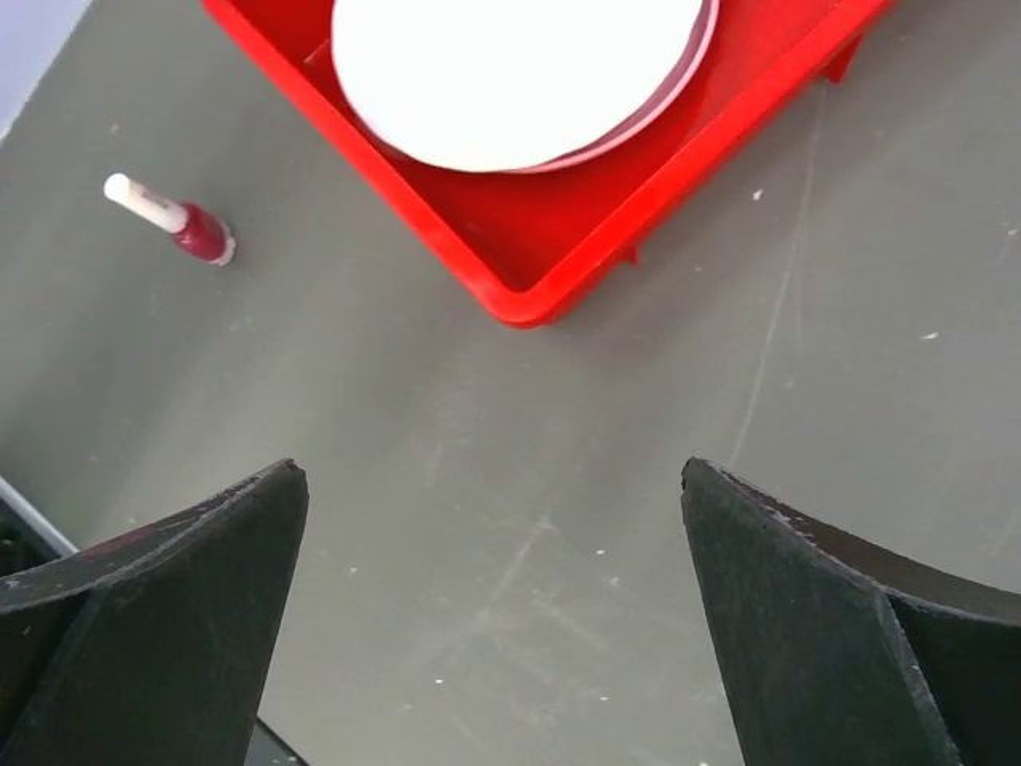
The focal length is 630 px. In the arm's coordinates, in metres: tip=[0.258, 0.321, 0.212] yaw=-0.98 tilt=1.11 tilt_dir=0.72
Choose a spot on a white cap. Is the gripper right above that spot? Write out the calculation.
White cap: pixel (161, 211)
Spot straight below the gripper: (585, 505)
Gap right in the image ≈ -0.230 m
Gap up in the image ≈ 0.162 m
Image right, in the arm's axes = (cos(yaw), sin(yaw)) = (cos(-0.98), sin(-0.98)) = (0.557, -0.830)
Image up, in the arm's axes = (-sin(yaw), cos(yaw)) = (0.830, 0.557)
Move = gap right × image right + gap up × image up = -0.230 × (0.557, -0.830) + 0.162 × (0.830, 0.557) = (0.006, 0.281) m
Target = tip + move = (0.258, 0.321) + (0.006, 0.281) = (0.264, 0.602) m
Distance to move = √(0.006² + 0.281²) = 0.281 m
Lined up (within 0.02 m)? 0.281 ≥ 0.02, so no
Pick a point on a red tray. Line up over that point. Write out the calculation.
Red tray: pixel (530, 240)
Spot straight below the gripper: (585, 505)
Gap right in the image ≈ -0.027 m
Gap up in the image ≈ 0.150 m
Image right, in the arm's axes = (cos(yaw), sin(yaw)) = (cos(-0.98), sin(-0.98)) = (0.557, -0.830)
Image up, in the arm's axes = (-sin(yaw), cos(yaw)) = (0.830, 0.557)
Move = gap right × image right + gap up × image up = -0.027 × (0.557, -0.830) + 0.150 × (0.830, 0.557) = (0.109, 0.106) m
Target = tip + move = (0.258, 0.321) + (0.109, 0.106) = (0.367, 0.427) m
Distance to move = √(0.109² + 0.106²) = 0.152 m
Lined up to begin with (within 0.02 m)? 0.152 ≥ 0.02, so no
